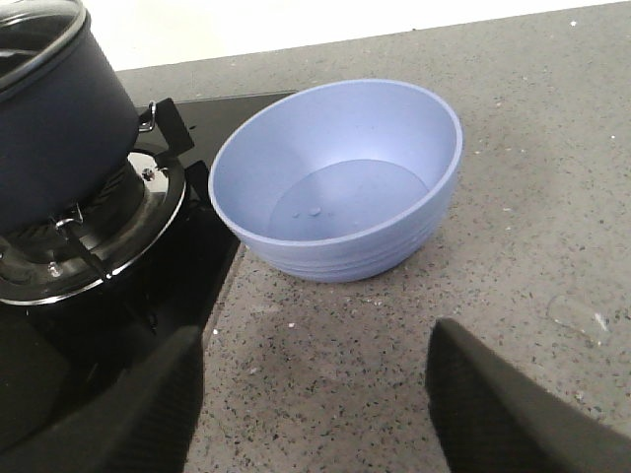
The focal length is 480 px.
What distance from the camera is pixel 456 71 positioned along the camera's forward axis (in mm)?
443

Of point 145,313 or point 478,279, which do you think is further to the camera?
point 145,313

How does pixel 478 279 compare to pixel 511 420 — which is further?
pixel 478 279

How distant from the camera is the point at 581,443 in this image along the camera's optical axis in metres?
0.07

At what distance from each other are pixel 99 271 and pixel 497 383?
314 mm

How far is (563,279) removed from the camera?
0.27 metres

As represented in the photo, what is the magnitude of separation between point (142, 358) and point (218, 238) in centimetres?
10.0

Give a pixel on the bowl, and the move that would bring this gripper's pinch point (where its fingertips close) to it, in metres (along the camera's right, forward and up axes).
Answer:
(340, 177), offset (0.015, 0.236, 0.067)

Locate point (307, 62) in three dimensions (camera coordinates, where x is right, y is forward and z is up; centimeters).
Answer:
(-1.3, 52.5, 17.8)

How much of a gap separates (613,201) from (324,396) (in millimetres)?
212

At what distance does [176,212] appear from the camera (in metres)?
0.38

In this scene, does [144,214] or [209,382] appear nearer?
[209,382]

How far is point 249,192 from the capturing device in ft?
1.06

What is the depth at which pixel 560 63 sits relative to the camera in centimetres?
41.2

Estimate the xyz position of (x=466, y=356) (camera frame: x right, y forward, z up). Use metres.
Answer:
(0.028, 0.093, -0.025)

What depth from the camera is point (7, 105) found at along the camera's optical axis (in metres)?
0.27

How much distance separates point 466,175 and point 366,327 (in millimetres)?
140

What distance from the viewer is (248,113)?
0.47m
